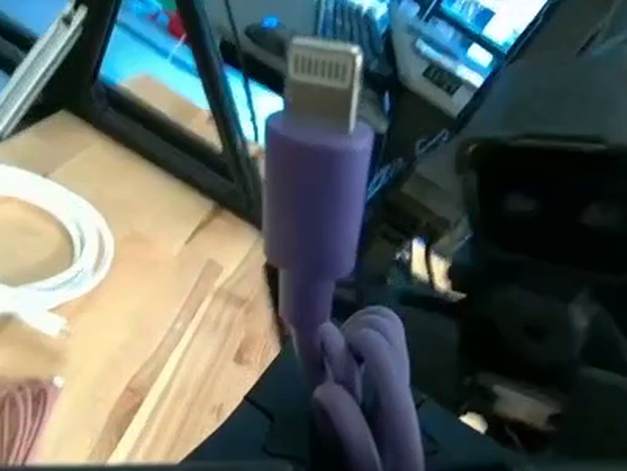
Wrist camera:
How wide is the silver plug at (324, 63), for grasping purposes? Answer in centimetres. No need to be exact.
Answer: 1 centimetre
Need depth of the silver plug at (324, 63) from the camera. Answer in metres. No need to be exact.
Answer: 0.07 metres
